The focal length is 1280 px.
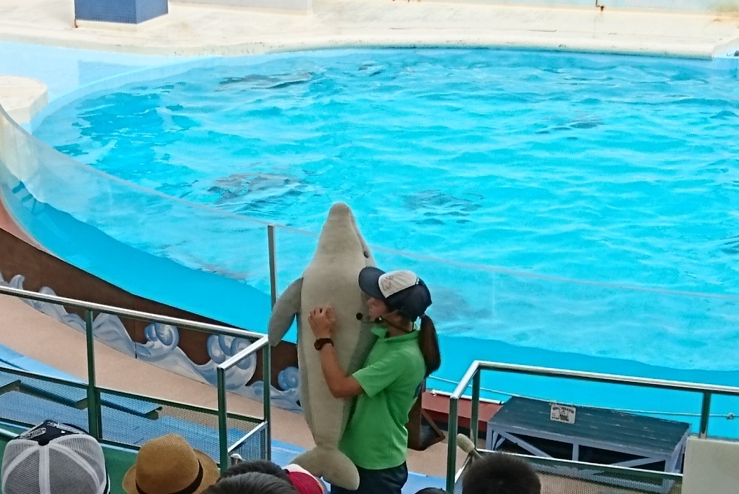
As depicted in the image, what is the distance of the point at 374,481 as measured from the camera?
4182 millimetres

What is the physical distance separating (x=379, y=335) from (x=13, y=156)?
8.57 metres

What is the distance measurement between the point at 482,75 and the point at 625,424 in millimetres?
13183

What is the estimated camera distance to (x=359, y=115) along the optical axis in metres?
16.7

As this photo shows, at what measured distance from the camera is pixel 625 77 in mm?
18030

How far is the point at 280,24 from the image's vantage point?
64.6ft

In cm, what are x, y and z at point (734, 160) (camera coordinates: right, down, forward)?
(418, -100, 1471)

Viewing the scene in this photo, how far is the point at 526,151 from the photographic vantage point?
599 inches

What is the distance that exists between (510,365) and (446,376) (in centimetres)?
401

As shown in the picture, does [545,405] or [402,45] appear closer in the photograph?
[545,405]

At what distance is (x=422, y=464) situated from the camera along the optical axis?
7155mm

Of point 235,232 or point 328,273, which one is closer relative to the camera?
point 328,273

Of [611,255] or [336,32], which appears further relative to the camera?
[336,32]

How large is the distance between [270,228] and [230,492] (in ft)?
19.4

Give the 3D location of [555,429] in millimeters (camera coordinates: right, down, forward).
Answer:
(804, 791, 5506)

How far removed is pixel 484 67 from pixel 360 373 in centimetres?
1500

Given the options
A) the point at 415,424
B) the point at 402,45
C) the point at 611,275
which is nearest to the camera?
the point at 415,424

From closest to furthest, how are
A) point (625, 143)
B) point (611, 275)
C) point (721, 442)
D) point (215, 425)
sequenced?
point (721, 442) < point (215, 425) < point (611, 275) < point (625, 143)

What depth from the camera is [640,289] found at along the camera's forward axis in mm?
7156

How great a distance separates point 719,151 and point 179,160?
20.7 ft

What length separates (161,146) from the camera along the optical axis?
15585mm

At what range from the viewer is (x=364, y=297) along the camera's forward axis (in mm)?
4247

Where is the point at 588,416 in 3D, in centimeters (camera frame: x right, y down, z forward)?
(99, 76, 574)
